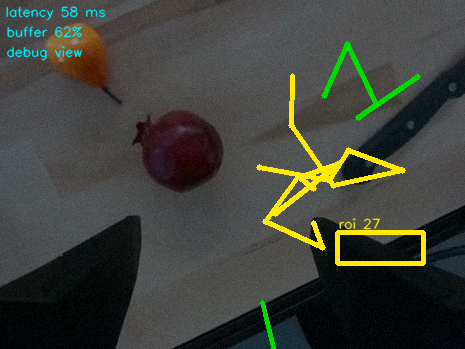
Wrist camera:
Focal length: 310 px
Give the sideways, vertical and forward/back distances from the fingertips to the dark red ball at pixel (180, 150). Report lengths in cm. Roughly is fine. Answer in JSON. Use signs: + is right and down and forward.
{"right_cm": -2, "down_cm": -1, "forward_cm": 7}
